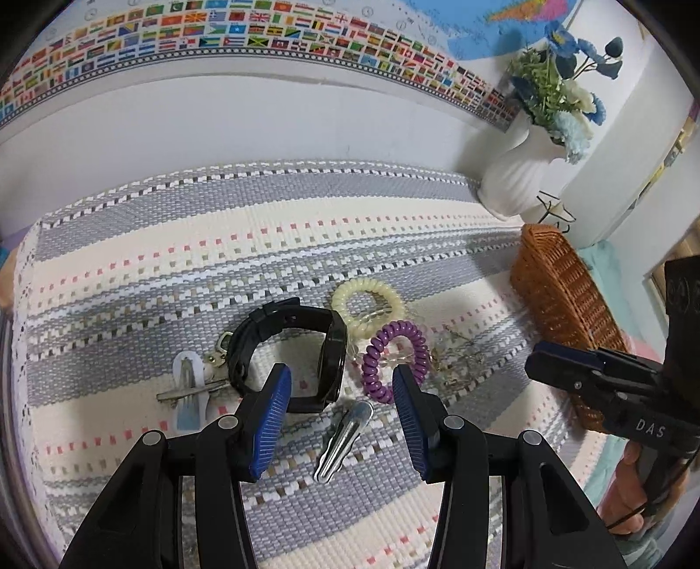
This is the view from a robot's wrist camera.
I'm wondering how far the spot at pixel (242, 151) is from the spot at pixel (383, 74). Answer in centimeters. 17.1 cm.
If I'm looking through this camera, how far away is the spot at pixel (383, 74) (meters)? 0.210 m.
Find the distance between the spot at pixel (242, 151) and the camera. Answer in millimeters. 230 mm.
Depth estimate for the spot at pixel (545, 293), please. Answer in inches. 9.0 in.
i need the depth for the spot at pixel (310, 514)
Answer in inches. 4.5 in.
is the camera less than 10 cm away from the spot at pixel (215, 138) Nope.
